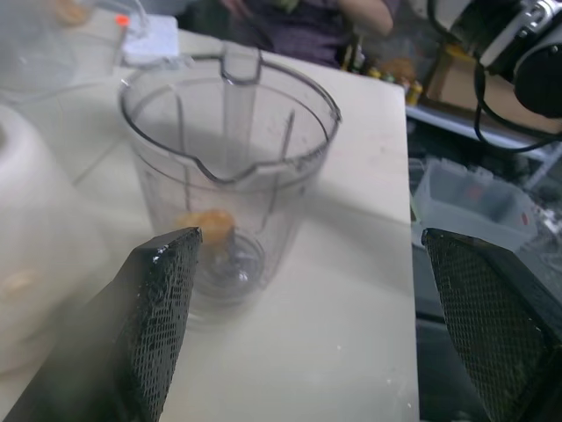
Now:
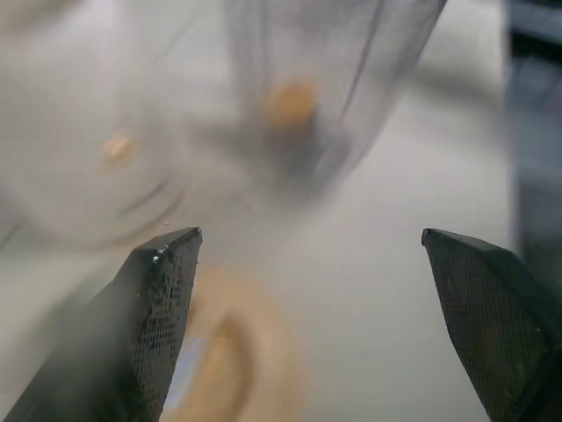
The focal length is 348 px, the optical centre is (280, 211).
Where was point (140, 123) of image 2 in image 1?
[48, 259]
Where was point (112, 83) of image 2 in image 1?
[20, 229]
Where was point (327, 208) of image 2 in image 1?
[239, 327]
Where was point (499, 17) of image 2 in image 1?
[402, 143]
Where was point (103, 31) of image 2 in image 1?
[15, 187]
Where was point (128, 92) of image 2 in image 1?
[37, 235]
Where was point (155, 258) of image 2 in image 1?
on the gripper
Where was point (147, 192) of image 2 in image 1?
[52, 319]
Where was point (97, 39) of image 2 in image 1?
[8, 194]
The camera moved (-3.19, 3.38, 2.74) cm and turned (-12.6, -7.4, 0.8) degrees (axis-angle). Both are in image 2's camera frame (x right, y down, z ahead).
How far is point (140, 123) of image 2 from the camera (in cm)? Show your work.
Same point in image 1: (48, 259)
Lens distortion: small
Without the rotation = (48, 259) rotated by (12.6, 7.4, -0.8) degrees = (109, 184)
Shift in y = 184 - 123 = 61 px
Pixels from centre = 184 - 211 = -27 px
Depth = (focal length * move down - pixels from centre * move ahead) / shift = (348 * 3.38 - (-27) * 2.74) / 61 = (1176.24 - (-73.98)) / 61 = 1250.22 / 61 = 20.5 cm
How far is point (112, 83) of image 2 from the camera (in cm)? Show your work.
Same point in image 1: (20, 229)
Lens distortion: small
Without the rotation = (20, 229) rotated by (12.6, 7.4, -0.8) degrees = (82, 157)
Shift in y = 157 - 83 = 74 px
Pixels from centre = 157 - 211 = -54 px
Depth = (focal length * move down - pixels from centre * move ahead) / shift = (348 * 3.38 - (-54) * 2.74) / 74 = (1176.24 - (-147.96)) / 74 = 1324.2 / 74 = 17.9 cm
